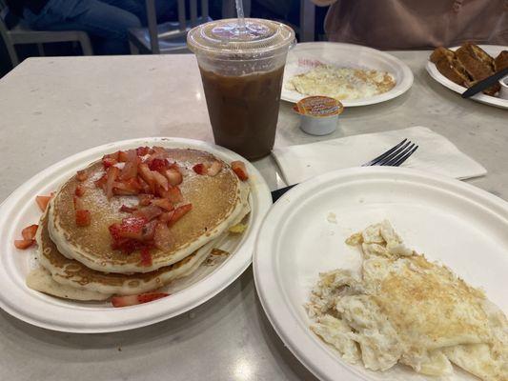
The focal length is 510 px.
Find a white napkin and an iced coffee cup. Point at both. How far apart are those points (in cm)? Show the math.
White napkin: at (373, 148), depth ≈ 49.2 cm
Iced coffee cup: at (242, 80), depth ≈ 42.8 cm
Gap across the image ≈ 13.5 cm
Depth gap = 49.2 − 42.8 = 6.4 cm
Straight-line distance = √(gap across the image² + depth gap²) = √(13.5² + 6.4²) = 14.9 cm
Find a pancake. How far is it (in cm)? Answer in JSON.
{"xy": [185, 232], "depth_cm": 36.9}
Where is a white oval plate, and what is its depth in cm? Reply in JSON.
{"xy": [345, 60], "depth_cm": 67.0}
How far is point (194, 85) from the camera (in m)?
0.63
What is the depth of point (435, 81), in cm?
62.4
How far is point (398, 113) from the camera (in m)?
0.56
